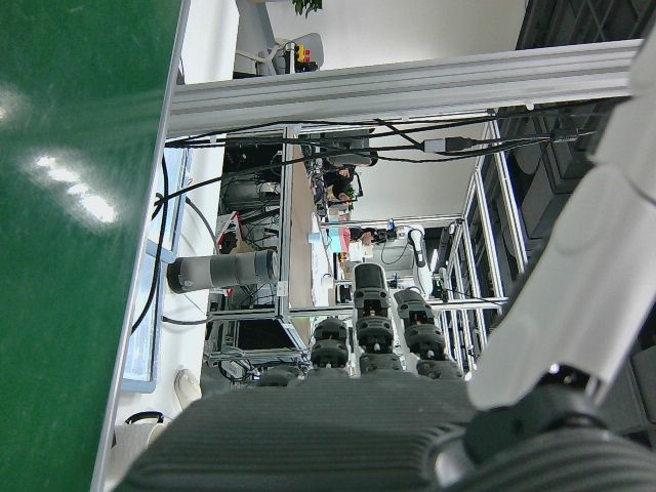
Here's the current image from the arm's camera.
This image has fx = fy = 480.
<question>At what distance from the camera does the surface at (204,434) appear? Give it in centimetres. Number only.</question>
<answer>8.3</answer>
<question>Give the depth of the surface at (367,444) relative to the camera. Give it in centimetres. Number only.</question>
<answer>7.9</answer>
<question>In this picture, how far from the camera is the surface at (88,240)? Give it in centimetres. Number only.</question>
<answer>27.3</answer>
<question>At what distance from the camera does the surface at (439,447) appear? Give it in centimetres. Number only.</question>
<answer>7.8</answer>
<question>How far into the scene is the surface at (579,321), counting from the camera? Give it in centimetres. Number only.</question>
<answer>7.1</answer>
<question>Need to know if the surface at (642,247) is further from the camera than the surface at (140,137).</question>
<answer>No</answer>
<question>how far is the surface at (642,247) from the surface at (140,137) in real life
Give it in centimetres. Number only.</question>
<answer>34.3</answer>
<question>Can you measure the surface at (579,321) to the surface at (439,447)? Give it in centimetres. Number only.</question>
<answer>3.0</answer>
